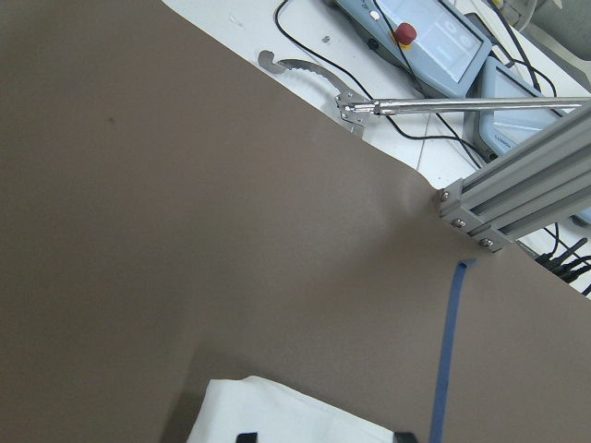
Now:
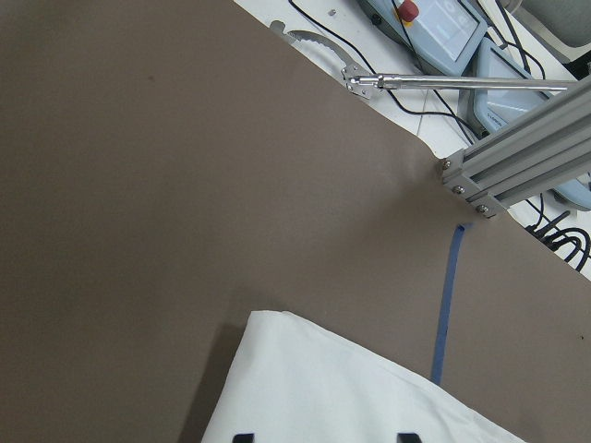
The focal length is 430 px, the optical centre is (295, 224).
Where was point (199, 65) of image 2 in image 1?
[166, 102]
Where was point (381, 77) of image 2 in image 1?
[378, 104]
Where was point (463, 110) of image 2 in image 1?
[468, 132]
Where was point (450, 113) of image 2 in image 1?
[454, 136]
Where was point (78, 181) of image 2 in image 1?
[19, 237]
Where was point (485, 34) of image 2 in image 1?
[489, 53]
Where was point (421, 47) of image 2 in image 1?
[420, 70]
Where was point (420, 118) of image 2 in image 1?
[422, 143]
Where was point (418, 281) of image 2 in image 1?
[414, 328]
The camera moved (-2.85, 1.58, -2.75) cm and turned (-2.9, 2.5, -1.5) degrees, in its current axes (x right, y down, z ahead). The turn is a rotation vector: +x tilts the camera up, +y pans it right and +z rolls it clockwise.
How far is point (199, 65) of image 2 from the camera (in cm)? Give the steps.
Same point in image 1: (166, 102)
Lens distortion: small
Without the rotation = (166, 102) rotated by (2.9, -2.5, 1.5) degrees = (147, 72)
Disparity in x = 147 - 199 = -52 px
Pixels from centre = 147 - 295 = -148 px
Depth = (focal length * move right - pixels from centre * move ahead) / disparity = (430 * (-2.85) - (-148) * (-2.75)) / (-52) = (-1225.5 - 407) / (-52) = -1632.5 / (-52) = 31.4 cm
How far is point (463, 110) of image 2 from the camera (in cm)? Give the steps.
Same point in image 1: (468, 132)
Lens distortion: small
Without the rotation = (468, 132) rotated by (2.9, -2.5, 1.5) degrees = (451, 115)
Disparity in x = 451 - 463 = -12 px
Pixels from centre = 451 - 295 = 156 px
Depth = (focal length * move right - pixels from centre * move ahead) / disparity = (430 * (-2.85) - 156 * (-2.75)) / (-12) = (-1225.5 - (-429)) / (-12) = -796.5 / (-12) = 66.4 cm
